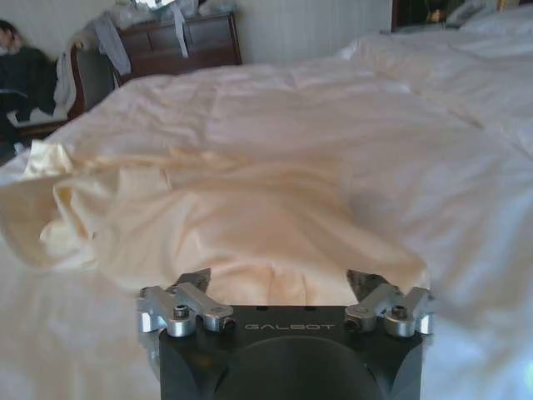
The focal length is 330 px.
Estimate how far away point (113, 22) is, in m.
2.762
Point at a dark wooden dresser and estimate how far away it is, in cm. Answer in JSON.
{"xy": [151, 43], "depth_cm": 283.5}
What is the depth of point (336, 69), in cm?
124.4
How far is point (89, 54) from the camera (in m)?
2.740
